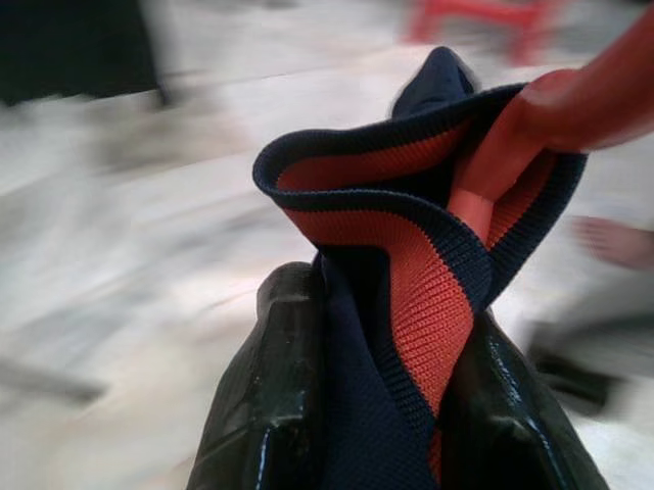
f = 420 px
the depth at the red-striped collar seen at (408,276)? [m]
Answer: around 0.064 m
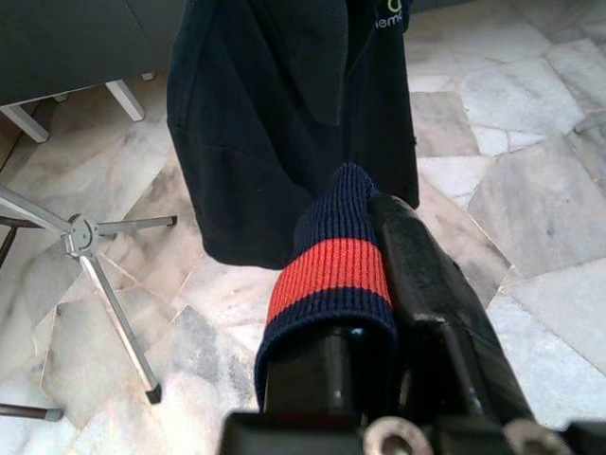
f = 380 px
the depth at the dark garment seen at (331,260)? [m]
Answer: around 0.063 m
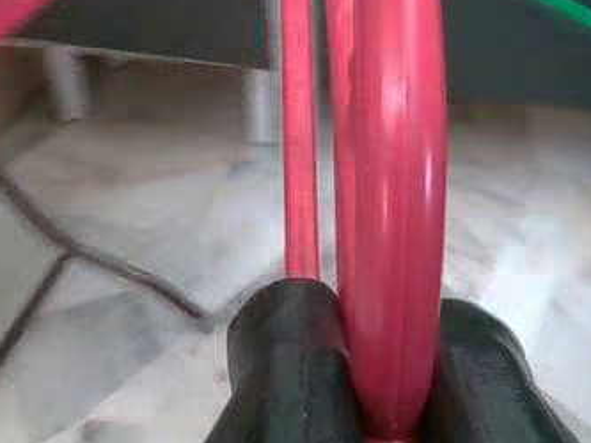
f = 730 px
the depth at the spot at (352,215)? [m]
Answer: around 0.072 m
